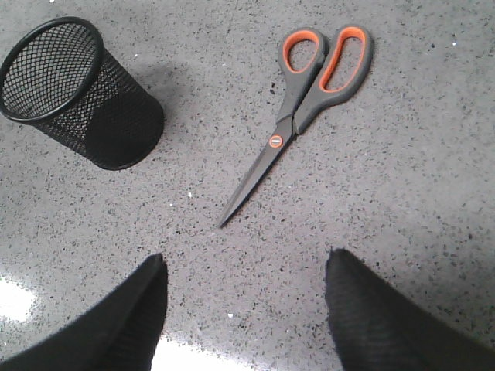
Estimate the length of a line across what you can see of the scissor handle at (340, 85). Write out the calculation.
Real size ~ 3.3 cm
Opposite edges: (318, 74), (354, 93)
Apparent size = sqrt((354 - 318)**2 + (93 - 74)**2) = 41 px
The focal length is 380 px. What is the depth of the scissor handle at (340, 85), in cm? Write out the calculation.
Distance = focal length * real size / apparent size = 380 * 3.3 / 41 = 30.6 cm
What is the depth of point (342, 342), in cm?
10.3
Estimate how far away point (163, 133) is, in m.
0.340
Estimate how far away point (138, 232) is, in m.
0.310
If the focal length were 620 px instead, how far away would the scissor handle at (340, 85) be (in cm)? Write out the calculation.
Distance = focal length * real size / apparent size = 620 * 3.3 / 41 = 49.9 cm
